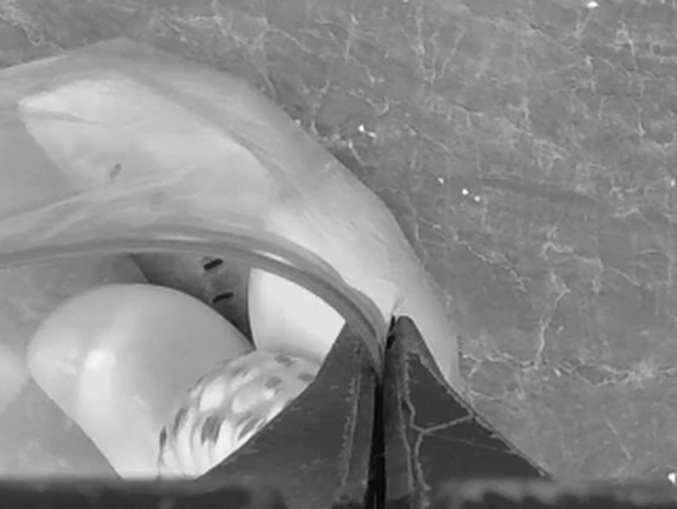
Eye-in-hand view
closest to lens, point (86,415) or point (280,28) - Point (86,415).
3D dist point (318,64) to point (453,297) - 0.132 m.
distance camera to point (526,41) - 0.426 m.
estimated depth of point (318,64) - 0.400 m.
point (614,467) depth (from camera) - 0.411 m.
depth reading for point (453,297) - 0.402 m.
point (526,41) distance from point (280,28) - 0.130 m.
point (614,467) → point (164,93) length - 0.287 m.
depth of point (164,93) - 0.375 m.
